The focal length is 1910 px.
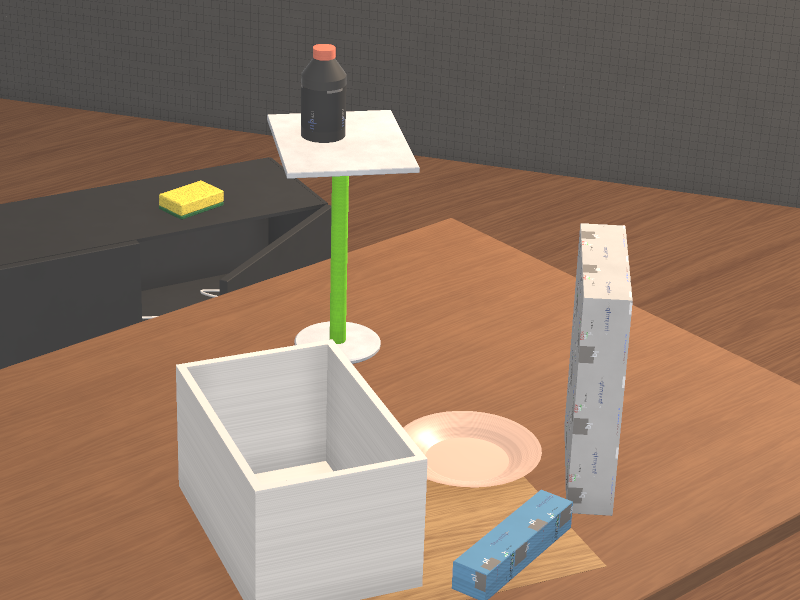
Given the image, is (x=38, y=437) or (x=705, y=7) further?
(x=705, y=7)

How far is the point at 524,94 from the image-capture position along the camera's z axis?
4938mm

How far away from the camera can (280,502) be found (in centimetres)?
205.8

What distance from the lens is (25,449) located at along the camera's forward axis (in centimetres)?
242.8

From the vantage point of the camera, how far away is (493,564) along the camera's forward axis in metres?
2.16

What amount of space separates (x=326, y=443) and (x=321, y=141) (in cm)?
42.0

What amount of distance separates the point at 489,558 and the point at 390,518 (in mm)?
132

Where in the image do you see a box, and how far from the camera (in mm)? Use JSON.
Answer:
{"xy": [597, 368], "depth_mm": 2241}

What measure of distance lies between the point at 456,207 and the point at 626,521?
2.53 m

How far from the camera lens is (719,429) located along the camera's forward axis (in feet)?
8.29

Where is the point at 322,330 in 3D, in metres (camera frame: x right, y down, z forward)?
(-0.111, 0.044, 2.728)

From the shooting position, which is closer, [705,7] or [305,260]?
[305,260]

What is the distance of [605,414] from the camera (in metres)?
2.27

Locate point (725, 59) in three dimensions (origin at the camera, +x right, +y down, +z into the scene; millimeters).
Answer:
(809, -597, 4748)

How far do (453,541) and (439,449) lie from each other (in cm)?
20.5

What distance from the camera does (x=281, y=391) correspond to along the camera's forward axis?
2.35 metres

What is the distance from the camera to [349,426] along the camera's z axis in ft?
7.58

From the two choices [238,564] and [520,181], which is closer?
[238,564]
